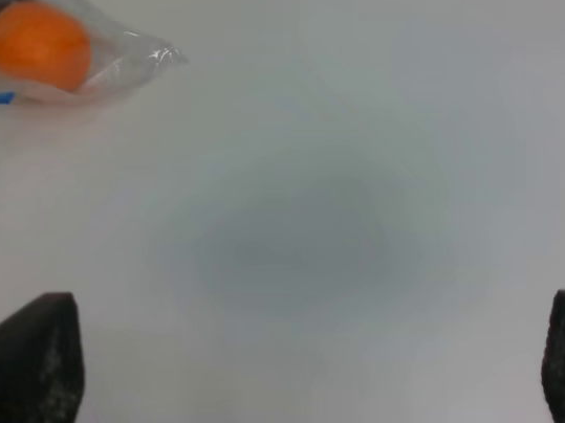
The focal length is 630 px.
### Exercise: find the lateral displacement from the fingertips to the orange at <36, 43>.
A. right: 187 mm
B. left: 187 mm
B. left: 187 mm

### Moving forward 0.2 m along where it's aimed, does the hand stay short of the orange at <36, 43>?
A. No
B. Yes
B. Yes

